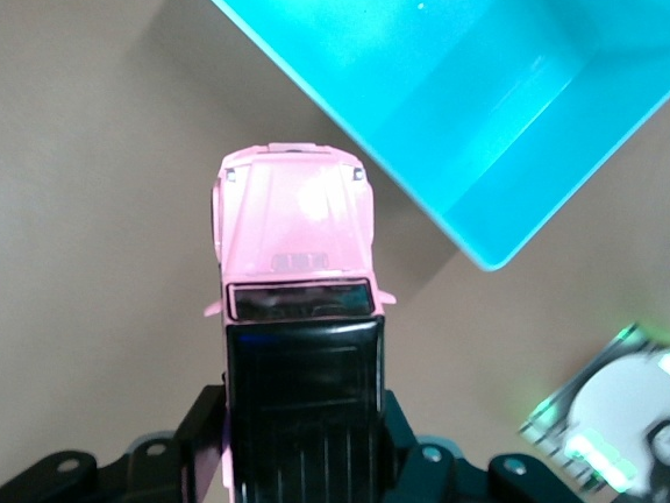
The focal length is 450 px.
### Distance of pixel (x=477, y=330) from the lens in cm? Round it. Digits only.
45

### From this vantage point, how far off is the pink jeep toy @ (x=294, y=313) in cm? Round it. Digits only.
13

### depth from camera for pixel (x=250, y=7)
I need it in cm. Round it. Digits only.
32

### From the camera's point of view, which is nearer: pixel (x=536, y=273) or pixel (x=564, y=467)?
pixel (x=536, y=273)

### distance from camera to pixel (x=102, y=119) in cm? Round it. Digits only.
32

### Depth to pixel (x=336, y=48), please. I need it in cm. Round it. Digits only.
34

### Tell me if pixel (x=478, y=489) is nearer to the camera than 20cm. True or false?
true

